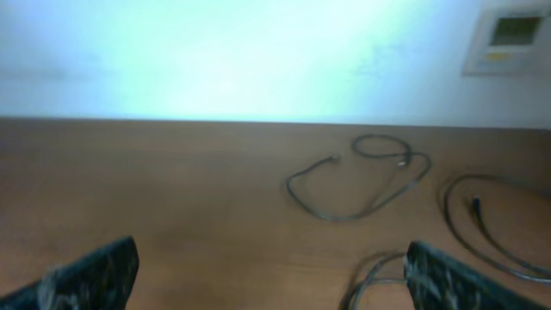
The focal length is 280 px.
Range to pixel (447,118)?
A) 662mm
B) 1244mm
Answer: A) 662mm
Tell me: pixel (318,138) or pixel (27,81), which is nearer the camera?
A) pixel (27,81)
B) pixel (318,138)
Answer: B) pixel (318,138)
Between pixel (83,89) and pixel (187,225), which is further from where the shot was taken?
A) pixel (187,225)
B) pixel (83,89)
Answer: B) pixel (83,89)
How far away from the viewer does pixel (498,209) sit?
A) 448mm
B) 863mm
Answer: A) 448mm
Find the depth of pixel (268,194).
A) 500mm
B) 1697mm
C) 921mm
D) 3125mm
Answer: A) 500mm
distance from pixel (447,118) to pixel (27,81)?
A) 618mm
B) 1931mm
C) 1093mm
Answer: C) 1093mm
